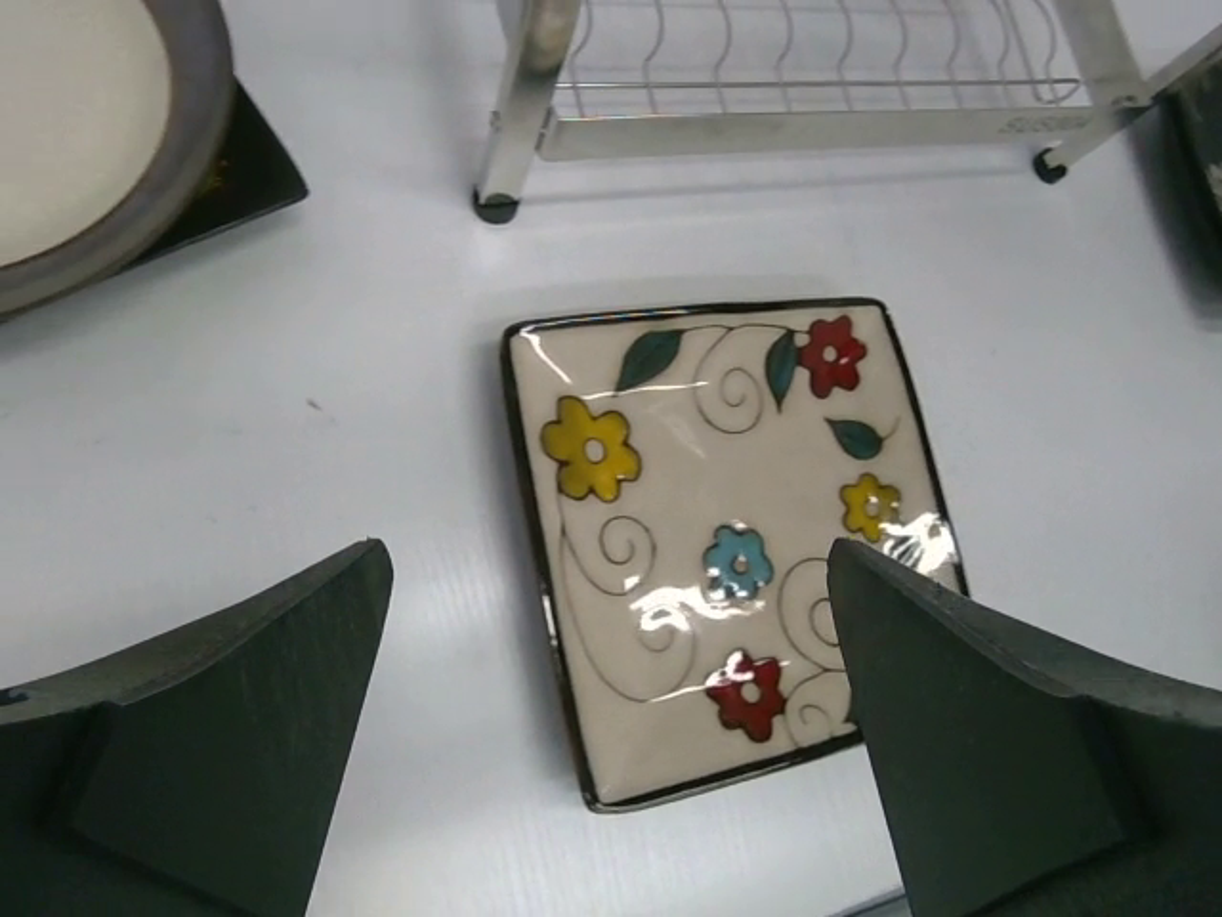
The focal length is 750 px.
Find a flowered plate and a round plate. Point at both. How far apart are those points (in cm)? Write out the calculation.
Flowered plate: pixel (701, 447), depth ≈ 35.5 cm
Round plate: pixel (193, 33), depth ≈ 30.3 cm
Gap across the image ≈ 27.2 cm
Depth gap = 35.5 - 30.3 = 5.2 cm
Straight-line distance = √(gap across the image² + depth gap²) = √(27.2² + 5.2²) = 27.7 cm
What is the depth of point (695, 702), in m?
0.325
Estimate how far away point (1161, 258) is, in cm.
51.5
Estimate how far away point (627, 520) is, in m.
0.336
